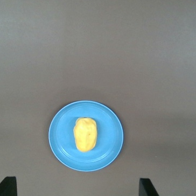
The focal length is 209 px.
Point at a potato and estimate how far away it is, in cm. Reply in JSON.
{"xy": [85, 134], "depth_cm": 51.7}
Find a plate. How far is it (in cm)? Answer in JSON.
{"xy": [58, 138], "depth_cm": 57.0}
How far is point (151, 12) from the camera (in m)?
0.506
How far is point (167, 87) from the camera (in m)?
0.541
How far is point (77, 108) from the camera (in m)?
0.553
